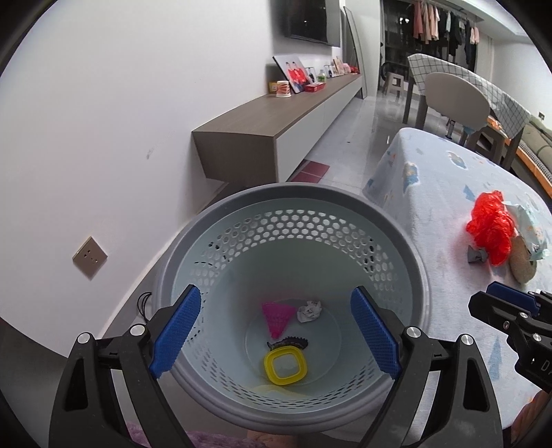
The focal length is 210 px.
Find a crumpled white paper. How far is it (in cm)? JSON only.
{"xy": [309, 311], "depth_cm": 38.6}
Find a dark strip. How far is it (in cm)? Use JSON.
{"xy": [288, 342], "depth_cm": 35.6}
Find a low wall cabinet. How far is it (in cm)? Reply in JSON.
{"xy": [276, 121], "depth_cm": 62.8}
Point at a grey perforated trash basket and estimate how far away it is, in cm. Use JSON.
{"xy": [292, 196], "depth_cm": 27.0}
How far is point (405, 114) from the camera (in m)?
1.673
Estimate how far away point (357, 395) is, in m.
0.111
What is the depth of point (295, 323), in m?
0.387
